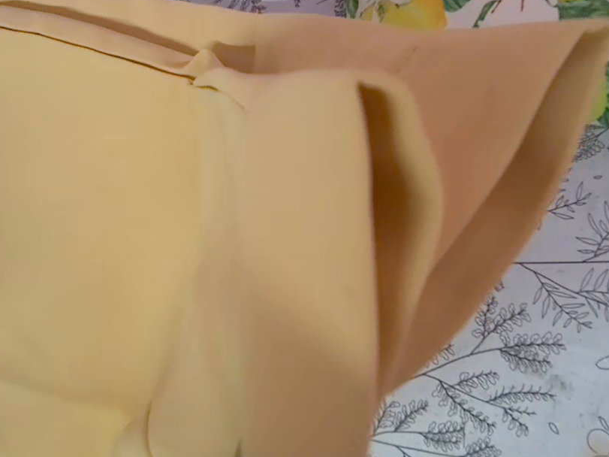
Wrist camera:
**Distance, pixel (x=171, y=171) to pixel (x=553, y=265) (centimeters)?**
About 17.6 cm

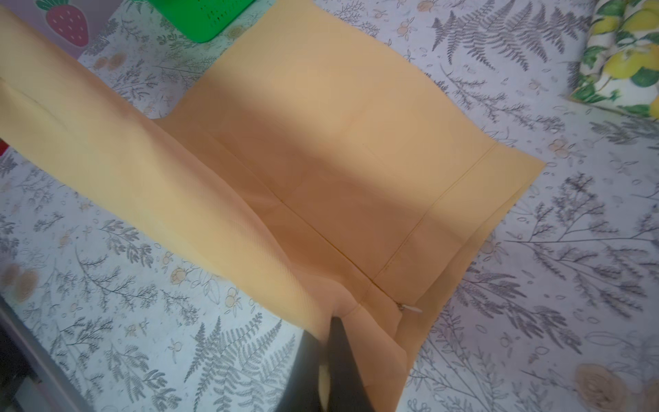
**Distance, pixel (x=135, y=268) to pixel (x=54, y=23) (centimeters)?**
About 54.6 cm

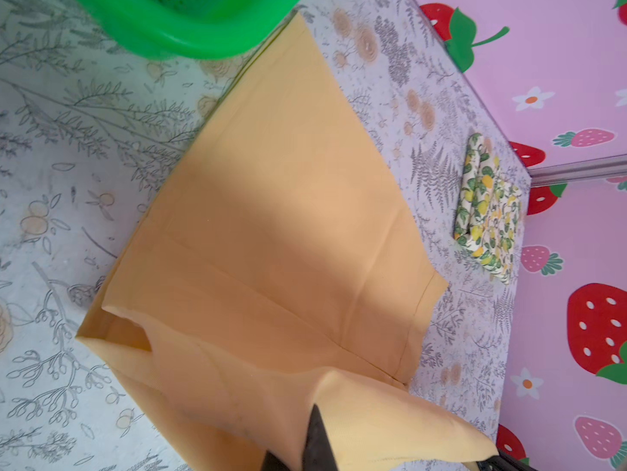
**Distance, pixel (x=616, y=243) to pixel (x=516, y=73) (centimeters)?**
About 40.7 cm

